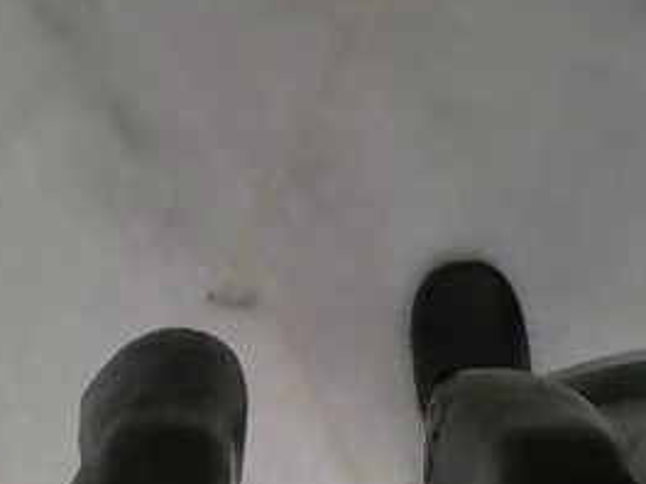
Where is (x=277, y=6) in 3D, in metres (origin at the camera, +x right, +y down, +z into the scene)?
(-0.029, -0.149, 0.634)

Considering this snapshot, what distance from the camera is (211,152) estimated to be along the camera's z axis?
638 millimetres

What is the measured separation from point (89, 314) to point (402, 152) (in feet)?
0.75

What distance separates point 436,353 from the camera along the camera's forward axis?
62.0 cm

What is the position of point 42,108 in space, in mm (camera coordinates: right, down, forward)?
(-183, -87, 640)

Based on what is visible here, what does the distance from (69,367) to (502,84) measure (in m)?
0.33

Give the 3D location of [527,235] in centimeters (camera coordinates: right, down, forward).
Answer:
(12.7, -0.3, 63.7)

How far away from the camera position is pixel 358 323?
2.101ft

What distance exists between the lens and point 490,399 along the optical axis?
0.292 feet

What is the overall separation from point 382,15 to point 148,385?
571 mm

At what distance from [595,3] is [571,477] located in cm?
60.1

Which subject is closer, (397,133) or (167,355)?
(167,355)

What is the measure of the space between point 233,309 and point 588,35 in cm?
28.0

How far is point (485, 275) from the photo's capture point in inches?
24.87

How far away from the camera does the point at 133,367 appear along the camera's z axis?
0.09 m

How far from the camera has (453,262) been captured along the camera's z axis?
63.8 cm

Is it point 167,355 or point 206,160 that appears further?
point 206,160

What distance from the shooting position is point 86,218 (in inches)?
25.27

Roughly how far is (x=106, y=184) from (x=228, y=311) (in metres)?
0.12

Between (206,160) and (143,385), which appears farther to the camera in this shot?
(206,160)

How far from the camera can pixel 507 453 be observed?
0.08m
